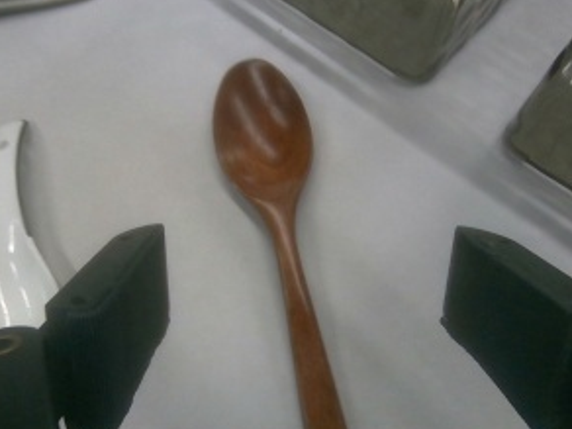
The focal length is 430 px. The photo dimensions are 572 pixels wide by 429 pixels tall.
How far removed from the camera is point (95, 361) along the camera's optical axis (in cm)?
6.4

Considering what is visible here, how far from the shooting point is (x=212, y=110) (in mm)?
202

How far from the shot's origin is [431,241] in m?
0.174

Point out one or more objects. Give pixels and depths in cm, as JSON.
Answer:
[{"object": "brown wooden spoon", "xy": [275, 192], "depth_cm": 17.0}]

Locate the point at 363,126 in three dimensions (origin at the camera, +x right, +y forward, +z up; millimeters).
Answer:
(35, 194, 40)

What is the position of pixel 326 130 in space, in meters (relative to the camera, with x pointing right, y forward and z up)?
(0.018, 0.195, 0.038)

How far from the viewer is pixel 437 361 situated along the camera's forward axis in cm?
15.7

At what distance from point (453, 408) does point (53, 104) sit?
222 millimetres

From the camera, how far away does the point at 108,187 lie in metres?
0.191

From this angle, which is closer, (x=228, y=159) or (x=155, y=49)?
(x=228, y=159)

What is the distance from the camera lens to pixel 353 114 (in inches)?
7.74

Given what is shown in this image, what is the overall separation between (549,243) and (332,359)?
0.318 feet

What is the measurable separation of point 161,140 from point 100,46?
7.0cm

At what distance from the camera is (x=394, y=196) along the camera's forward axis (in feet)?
0.595

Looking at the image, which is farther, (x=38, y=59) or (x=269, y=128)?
(x=38, y=59)

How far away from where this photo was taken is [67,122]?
0.671 feet

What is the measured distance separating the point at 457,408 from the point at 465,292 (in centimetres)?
8.1

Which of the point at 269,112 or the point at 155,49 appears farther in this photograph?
the point at 155,49
